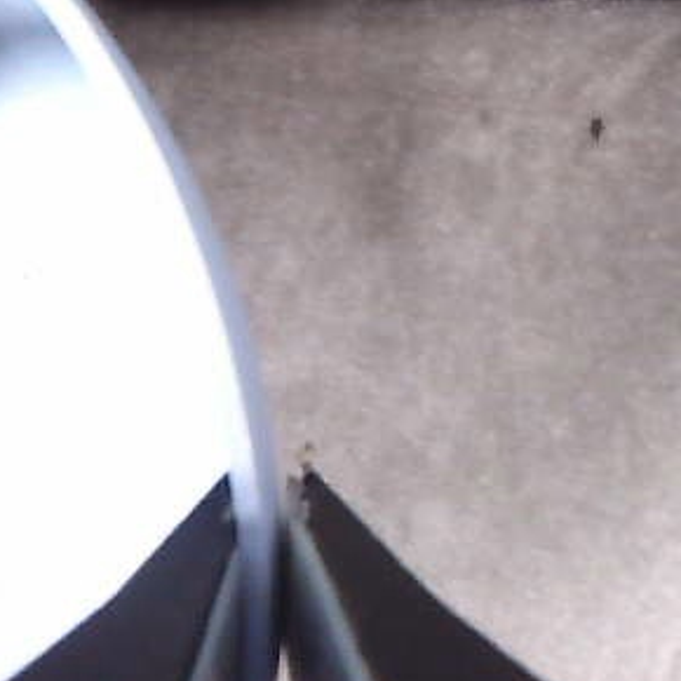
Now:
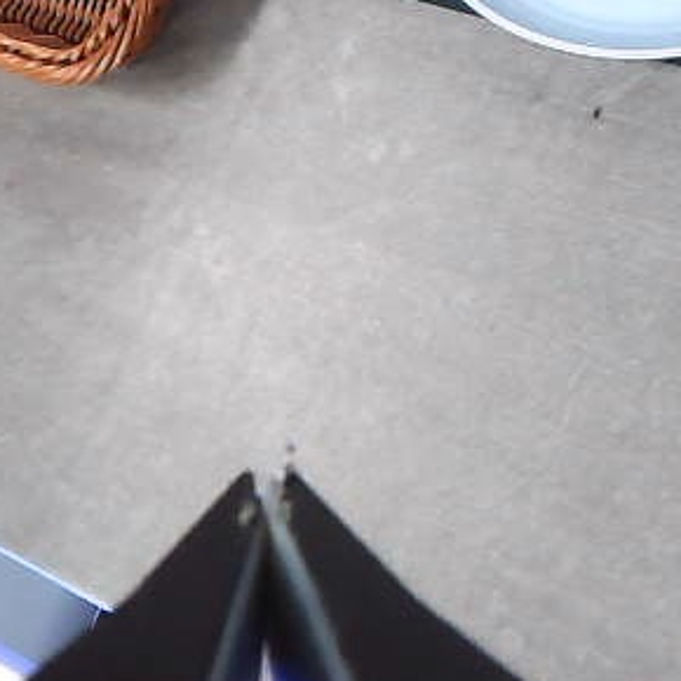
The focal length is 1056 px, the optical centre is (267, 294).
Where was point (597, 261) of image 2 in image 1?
[661, 420]
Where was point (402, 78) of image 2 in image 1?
[260, 138]
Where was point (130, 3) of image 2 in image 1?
out of view
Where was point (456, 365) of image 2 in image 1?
hidden
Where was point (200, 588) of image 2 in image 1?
on the gripper
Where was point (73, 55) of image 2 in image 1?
out of view
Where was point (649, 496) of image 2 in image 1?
out of view
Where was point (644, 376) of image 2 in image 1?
out of view
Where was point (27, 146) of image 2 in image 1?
out of view
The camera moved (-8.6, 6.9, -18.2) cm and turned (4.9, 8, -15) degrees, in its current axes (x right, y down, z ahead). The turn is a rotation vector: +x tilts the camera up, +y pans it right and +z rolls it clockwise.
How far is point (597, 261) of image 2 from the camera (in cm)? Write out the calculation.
Match in image 1: (661, 420)
Lens distortion: small
Without the rotation = (661, 420) rotated by (-4.9, -8, 15) degrees = (451, 583)
Shift in y = 583 − 261 = 322 px
Pixels from centre = 583 − 294 = 289 px
Depth = (focal length × move down − pixels from centre × move ahead) / shift = (1056 × 6.9 − 289 × (-18.2)) / 322 = (7286.4 − (-5259.8)) / 322 = 12546.2 / 322 = 39.0 cm
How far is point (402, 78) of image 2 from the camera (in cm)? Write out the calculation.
Match in image 1: (260, 138)
Lens distortion: small
Without the rotation = (260, 138) rotated by (-4.9, -8, 15) degrees = (143, 212)
Shift in x = 143 − 402 = -259 px
Pixels from centre = 143 − 267 = -124 px
Depth = (focal length × move right − pixels from centre × move ahead) / shift = (1056 × (-8.6) − (-124) × (-18.2)) / (-259) = (-9081.6 − 2256.8) / (-259) = -11338.4 / (-259) = 43.8 cm
